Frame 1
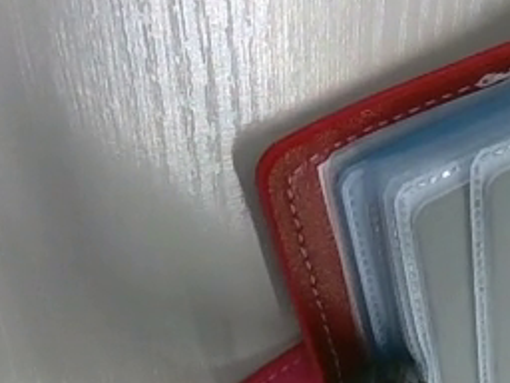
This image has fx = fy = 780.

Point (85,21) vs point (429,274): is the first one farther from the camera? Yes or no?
No.
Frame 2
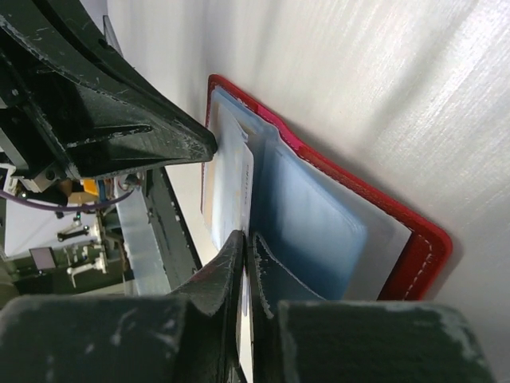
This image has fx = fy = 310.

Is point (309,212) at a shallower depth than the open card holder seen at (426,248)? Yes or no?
No.
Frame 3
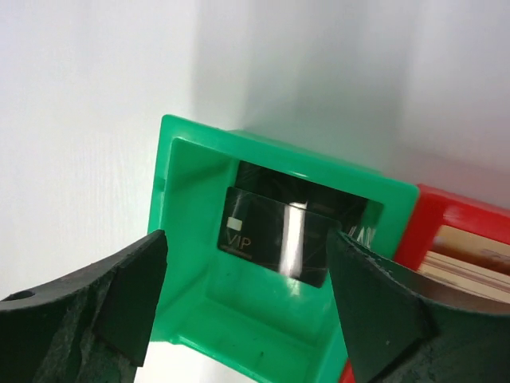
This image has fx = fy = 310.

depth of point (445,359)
Approximately 6.1 cm.
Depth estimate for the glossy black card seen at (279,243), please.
Approximately 22.2 cm.
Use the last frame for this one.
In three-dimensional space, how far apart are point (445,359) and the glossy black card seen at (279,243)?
Approximately 16.2 cm.
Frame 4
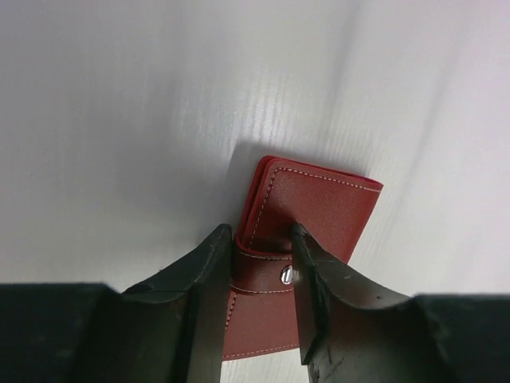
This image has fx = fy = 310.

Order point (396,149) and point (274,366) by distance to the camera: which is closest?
Point (396,149).
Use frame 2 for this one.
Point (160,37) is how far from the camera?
Approximately 28.5 cm.
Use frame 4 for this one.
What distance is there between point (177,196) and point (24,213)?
Approximately 5.6 cm.
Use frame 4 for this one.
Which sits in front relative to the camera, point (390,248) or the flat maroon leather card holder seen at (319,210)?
The flat maroon leather card holder seen at (319,210).
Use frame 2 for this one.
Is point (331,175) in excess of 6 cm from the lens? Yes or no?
Yes.
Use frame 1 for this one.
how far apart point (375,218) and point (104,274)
Approximately 4.2 cm.
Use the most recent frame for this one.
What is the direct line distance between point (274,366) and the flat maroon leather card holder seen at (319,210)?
Approximately 12.9 cm.
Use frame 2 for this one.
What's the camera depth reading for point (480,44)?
Approximately 6.7 cm.
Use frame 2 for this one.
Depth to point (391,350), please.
Approximately 3.0 cm.
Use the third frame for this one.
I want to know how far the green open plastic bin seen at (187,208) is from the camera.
Approximately 18.8 cm.
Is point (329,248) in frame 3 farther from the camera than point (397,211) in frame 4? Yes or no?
No.
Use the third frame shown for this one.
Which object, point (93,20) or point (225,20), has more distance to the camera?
Point (93,20).
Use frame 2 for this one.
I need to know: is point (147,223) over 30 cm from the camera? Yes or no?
Yes.
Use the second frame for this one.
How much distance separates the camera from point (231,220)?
Approximately 16.8 cm.
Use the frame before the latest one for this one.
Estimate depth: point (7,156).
Approximately 31.5 cm.
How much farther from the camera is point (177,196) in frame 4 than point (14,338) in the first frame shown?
2.2 cm.
